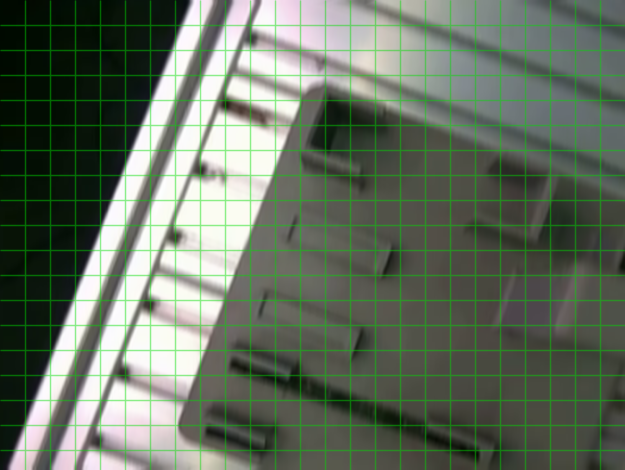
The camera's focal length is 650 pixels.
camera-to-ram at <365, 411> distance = 34.3 centimeters
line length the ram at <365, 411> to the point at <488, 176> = 14.4 centimeters
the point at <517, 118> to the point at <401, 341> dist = 14.1 centimeters
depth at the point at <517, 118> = 35.7 centimeters
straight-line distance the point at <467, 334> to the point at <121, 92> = 103.4 centimeters
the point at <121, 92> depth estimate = 123.3 centimeters
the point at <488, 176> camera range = 34.8 centimeters
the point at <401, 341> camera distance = 34.6 centimeters
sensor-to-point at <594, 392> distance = 33.5 centimeters
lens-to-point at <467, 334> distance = 34.3 centimeters
